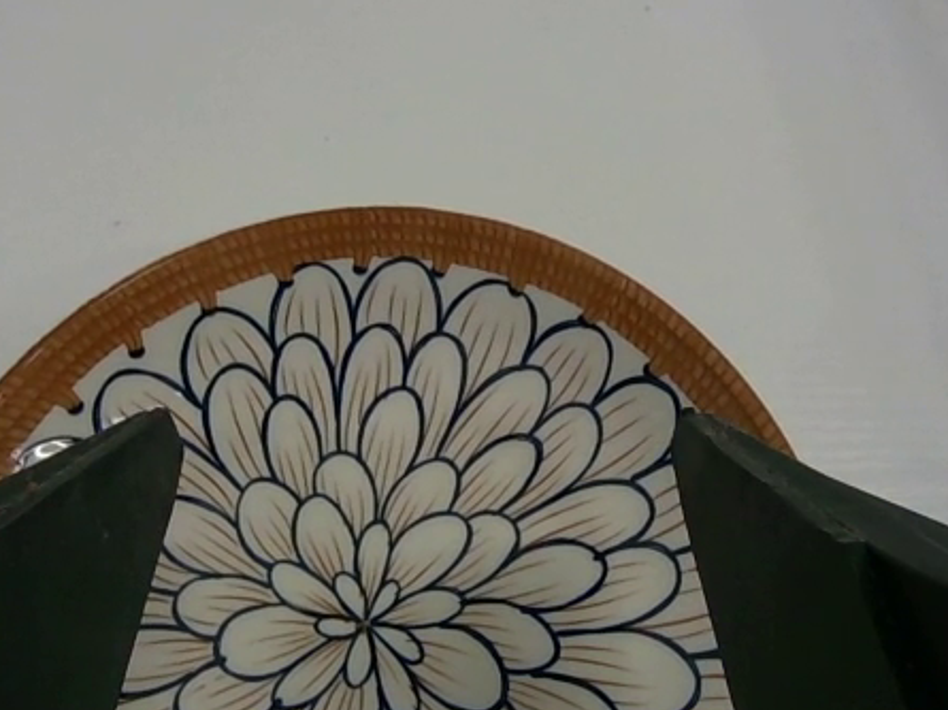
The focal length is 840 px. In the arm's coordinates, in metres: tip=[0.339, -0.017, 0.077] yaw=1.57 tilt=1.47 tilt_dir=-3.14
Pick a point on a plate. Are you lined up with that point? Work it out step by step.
Plate: at (429, 625)
Spot straight below the gripper: (436, 559)
Error right in the image ≈ -0.002 m
Error up in the image ≈ -0.015 m
Image right, in the arm's axes = (cos(yaw), sin(yaw)) = (cos(1.57), sin(1.57)) = (0.001, 1.000)
Image up, in the arm's axes = (-sin(yaw), cos(yaw)) = (-1.000, 0.001)
Move = error right × image right + error up × image up = -0.002 × (0.001, 1.000) + (-0.015) × (-1.000, 0.001) = (0.015, -0.002) m
Goal = tip + move = (0.339, -0.017) + (0.015, -0.002) = (0.354, -0.019) m
Distance to move = √(0.015² + (-0.002)²) = 0.015 m
Lined up (within 0.02 m)? 0.015 < 0.02, so yes
